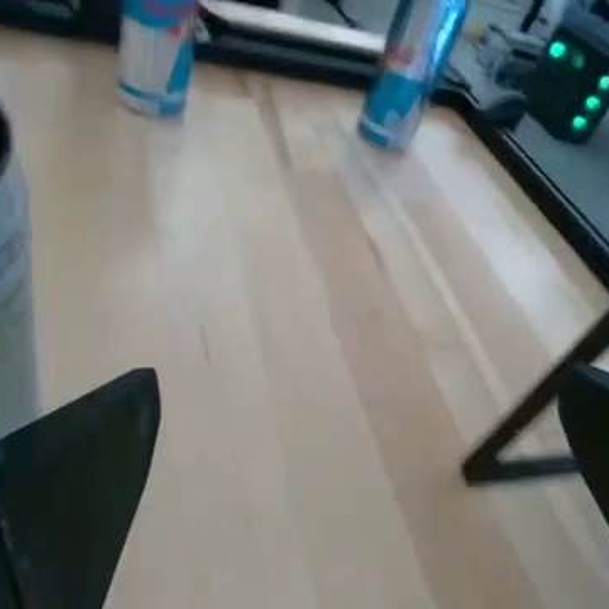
(1) Tell the distance of the fingers tips to the canned beverage @ column 158, row 27.
A) 0.240 m
B) 0.349 m
Solution: B) 0.349 m
(2) Give the vertical distance between the gripper's pointing direction and the blue-tabbed silver beverage can @ column 413, row 68 in the hand-mounted camera view.
A) 0.077 m down
B) 0.077 m up
Solution: B) 0.077 m up
(3) Check whether the blue-tabbed silver beverage can @ column 413, row 68 lies right of the TCP.
A) No
B) Yes
Solution: B) Yes
(4) how much further forward from the fingertips to the blue-tabbed silver beverage can @ column 413, row 68
A) 0.377 m
B) 0.591 m
Solution: A) 0.377 m
